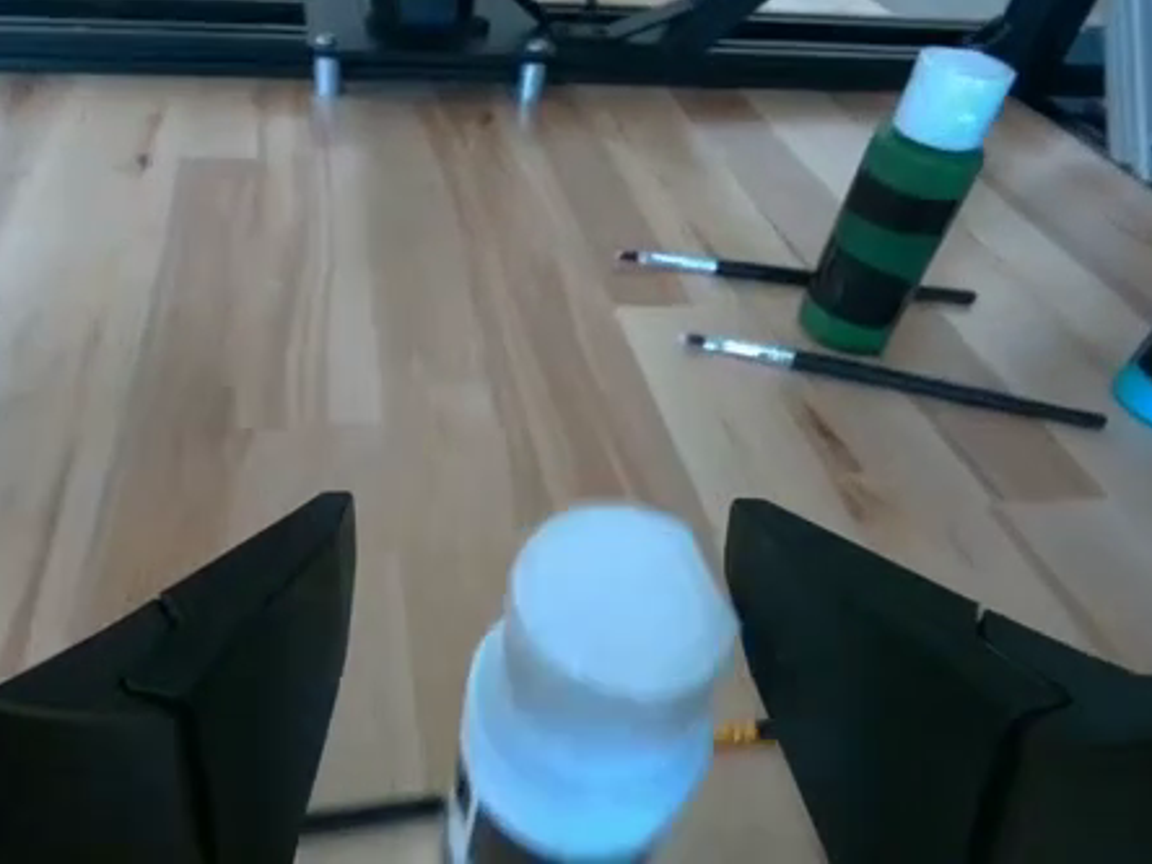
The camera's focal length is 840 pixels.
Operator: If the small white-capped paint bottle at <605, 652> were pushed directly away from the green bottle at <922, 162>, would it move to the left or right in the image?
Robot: left
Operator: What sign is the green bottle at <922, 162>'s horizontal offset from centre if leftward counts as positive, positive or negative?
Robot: negative
